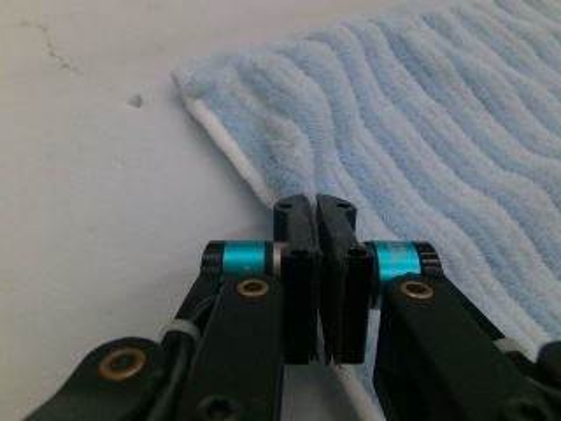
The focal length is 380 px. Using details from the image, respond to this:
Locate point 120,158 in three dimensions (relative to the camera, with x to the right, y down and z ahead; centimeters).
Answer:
(-5.5, -1.8, 13.0)

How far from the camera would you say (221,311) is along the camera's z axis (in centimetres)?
6.3

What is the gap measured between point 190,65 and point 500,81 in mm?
144

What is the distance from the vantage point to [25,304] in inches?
3.94

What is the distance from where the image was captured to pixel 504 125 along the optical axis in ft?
0.538

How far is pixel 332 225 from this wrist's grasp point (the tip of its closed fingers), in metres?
0.026

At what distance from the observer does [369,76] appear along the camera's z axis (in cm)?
17.1

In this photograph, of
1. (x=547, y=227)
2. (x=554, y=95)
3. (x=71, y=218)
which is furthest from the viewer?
(x=554, y=95)

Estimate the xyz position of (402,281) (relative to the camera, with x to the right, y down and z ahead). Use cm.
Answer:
(2.3, 1.4, 7.3)

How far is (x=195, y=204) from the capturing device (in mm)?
124

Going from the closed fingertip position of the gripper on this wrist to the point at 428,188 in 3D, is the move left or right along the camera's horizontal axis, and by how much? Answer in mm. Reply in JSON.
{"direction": "right", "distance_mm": 46}

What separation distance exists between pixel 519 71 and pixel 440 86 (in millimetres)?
49

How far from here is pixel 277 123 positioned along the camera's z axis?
14.7 cm

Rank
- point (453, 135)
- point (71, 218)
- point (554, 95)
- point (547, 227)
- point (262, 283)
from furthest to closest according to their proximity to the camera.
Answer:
1. point (554, 95)
2. point (453, 135)
3. point (547, 227)
4. point (71, 218)
5. point (262, 283)

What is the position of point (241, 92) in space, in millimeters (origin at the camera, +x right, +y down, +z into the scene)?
(-16, -48, 155)

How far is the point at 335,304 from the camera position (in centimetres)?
7.9

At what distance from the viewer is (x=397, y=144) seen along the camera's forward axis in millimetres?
150

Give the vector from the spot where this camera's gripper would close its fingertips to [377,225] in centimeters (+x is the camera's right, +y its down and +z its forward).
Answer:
(2.3, -0.3, 0.8)

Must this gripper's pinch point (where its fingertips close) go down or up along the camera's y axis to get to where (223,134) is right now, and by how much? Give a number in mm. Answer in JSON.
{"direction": "up", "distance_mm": 36}

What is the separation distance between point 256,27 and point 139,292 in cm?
13.7

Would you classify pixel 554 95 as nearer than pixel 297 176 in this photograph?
No

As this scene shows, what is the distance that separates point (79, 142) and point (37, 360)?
7.3 centimetres

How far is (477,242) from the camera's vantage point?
12.9 centimetres

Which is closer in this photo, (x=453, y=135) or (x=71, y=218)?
(x=71, y=218)

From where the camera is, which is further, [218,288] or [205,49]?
[205,49]

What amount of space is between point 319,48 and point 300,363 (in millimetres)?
145

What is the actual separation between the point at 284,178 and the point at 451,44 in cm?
13.4
